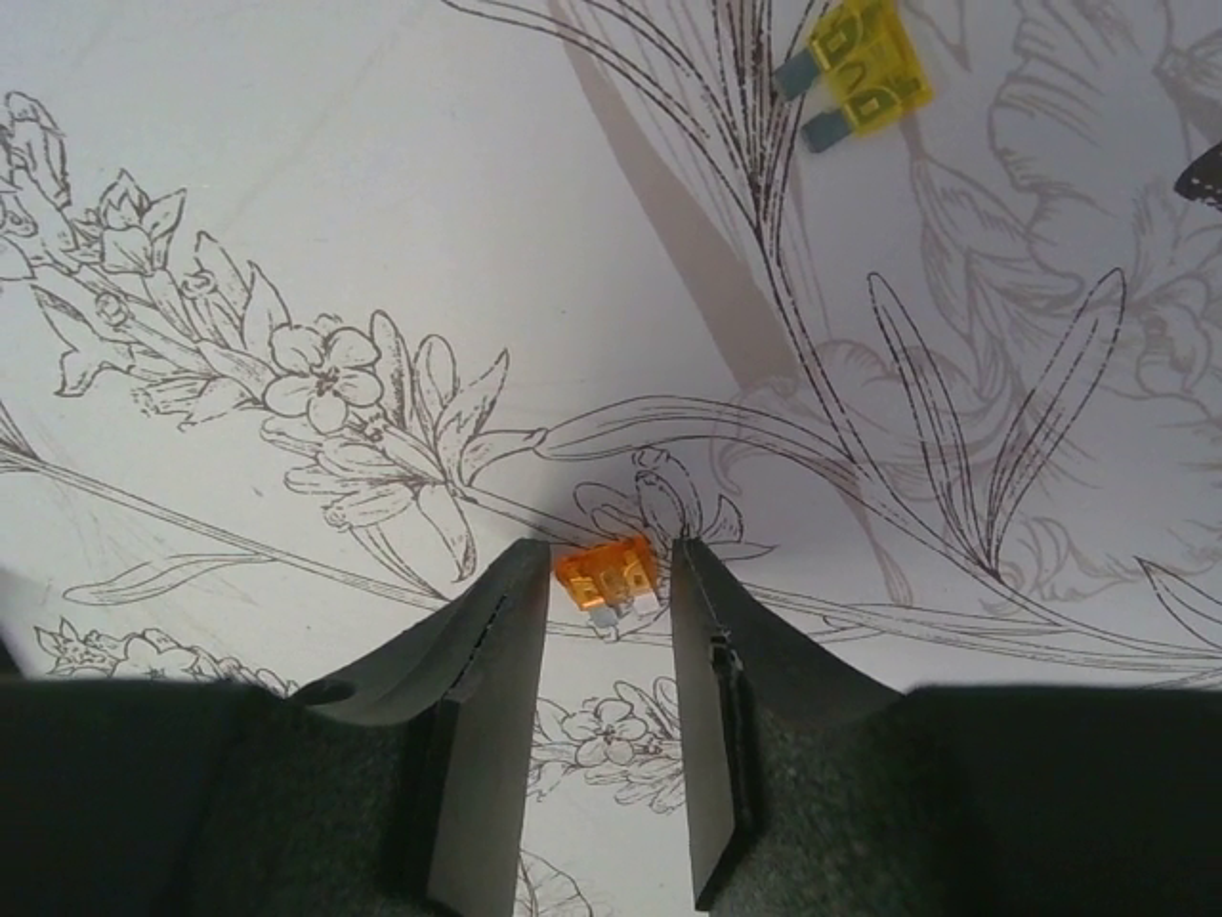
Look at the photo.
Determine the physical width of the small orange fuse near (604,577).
Roughly 18 mm.
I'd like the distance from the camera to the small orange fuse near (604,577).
It's 148 mm away.
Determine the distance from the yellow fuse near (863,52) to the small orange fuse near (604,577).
Around 99 mm.
